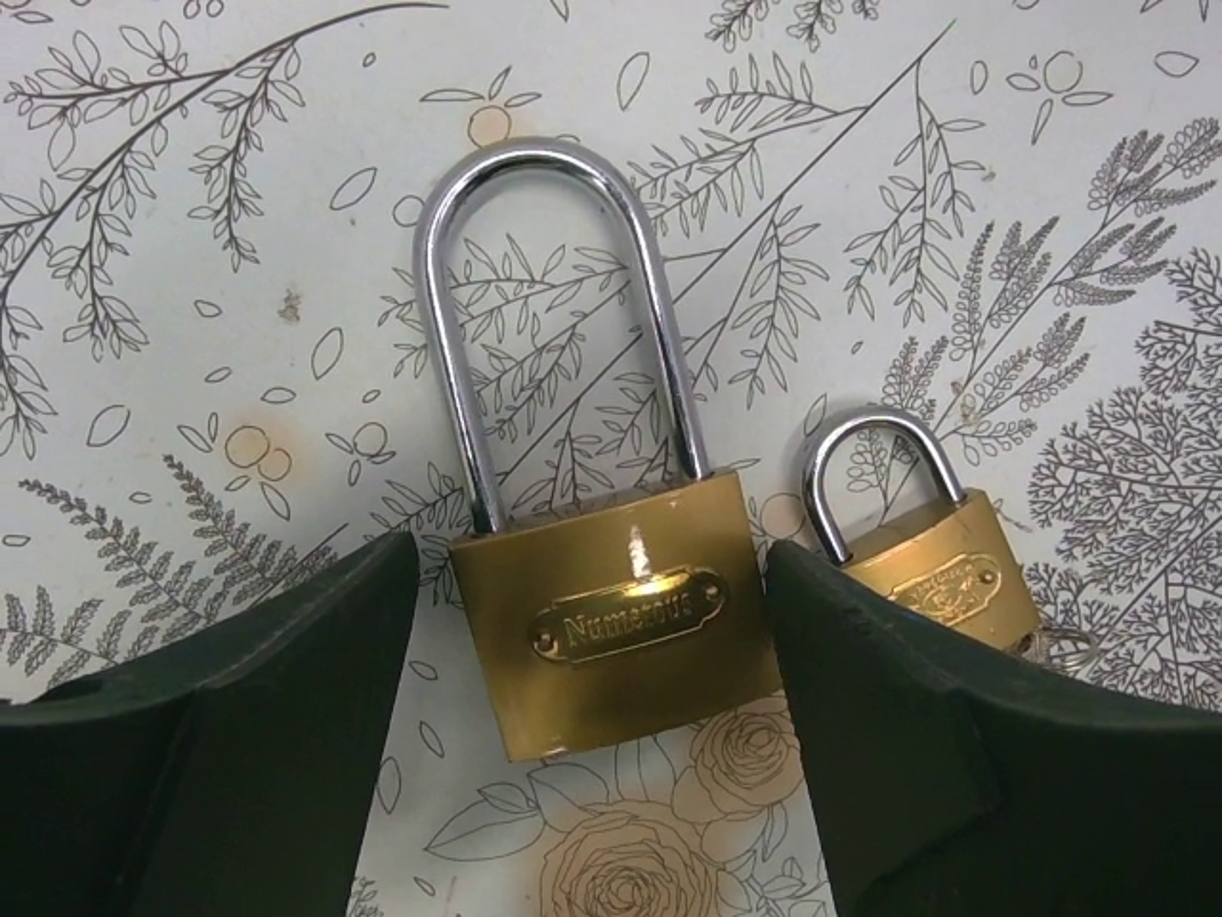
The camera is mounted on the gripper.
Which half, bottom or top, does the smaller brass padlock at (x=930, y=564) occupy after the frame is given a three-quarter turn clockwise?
top
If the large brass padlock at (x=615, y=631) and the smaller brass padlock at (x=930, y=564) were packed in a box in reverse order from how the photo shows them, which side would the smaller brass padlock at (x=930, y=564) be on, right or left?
left
